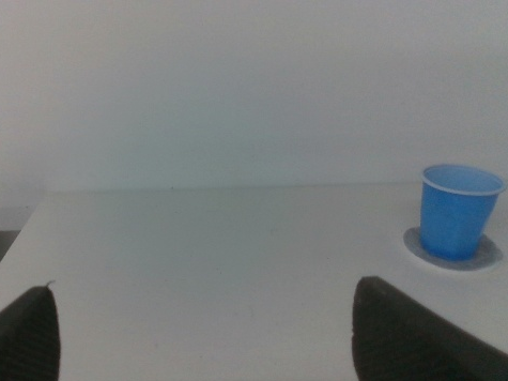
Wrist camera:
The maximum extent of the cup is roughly 3.8 in.
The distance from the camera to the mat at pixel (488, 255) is 18.6 in.
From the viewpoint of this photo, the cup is 17.4 in away.
